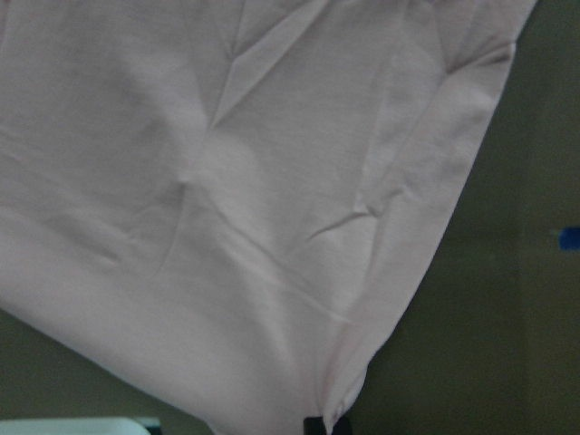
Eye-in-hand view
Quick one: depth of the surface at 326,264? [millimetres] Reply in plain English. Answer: Close to 186 mm.
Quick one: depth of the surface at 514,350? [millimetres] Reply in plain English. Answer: Close to 189 mm.
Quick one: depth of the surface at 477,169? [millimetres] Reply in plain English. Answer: Close to 178 mm.
